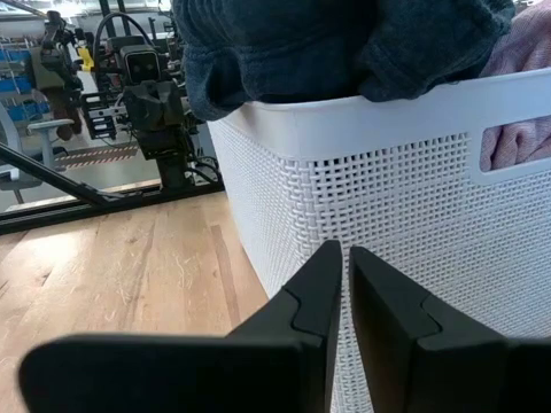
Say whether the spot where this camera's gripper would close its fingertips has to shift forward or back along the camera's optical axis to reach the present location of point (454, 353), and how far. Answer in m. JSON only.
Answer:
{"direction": "back", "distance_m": 0.061}

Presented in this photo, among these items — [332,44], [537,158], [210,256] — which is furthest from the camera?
[210,256]

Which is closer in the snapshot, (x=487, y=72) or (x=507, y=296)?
(x=487, y=72)

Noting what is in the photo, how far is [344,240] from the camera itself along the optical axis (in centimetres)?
18.7

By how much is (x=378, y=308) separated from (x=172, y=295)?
0.387 metres

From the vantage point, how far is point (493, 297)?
0.241m

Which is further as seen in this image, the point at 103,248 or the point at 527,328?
the point at 103,248

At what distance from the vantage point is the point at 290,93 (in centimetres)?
15.7

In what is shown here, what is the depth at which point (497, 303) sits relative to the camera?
0.805 feet

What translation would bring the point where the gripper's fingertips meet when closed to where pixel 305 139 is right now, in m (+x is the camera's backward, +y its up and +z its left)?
(-0.053, 0.047, 0.006)

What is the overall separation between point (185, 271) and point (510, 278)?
36.3 cm

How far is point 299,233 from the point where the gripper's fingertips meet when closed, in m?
0.081

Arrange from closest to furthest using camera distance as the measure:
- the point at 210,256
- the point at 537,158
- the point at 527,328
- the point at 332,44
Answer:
the point at 332,44, the point at 537,158, the point at 527,328, the point at 210,256

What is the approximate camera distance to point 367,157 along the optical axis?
0.170 metres

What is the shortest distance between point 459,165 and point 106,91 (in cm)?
52.3

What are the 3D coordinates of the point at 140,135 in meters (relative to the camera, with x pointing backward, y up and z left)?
(-0.685, 0.127, 0.240)

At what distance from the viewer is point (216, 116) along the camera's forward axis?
0.206 m

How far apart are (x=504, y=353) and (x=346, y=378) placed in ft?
0.720

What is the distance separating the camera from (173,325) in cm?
38.1

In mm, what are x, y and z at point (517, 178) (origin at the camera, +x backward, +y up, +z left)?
(-203, 16, -140)

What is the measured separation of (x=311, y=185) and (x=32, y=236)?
652 mm

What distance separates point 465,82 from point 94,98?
0.545 metres

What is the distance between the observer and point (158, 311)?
40.7cm

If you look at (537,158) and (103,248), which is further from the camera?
(103,248)

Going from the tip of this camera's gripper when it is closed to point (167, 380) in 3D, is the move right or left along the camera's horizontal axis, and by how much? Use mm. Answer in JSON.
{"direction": "left", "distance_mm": 30}

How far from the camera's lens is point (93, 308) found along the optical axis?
0.432 meters

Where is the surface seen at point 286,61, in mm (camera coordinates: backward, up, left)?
(-150, 59, -5)
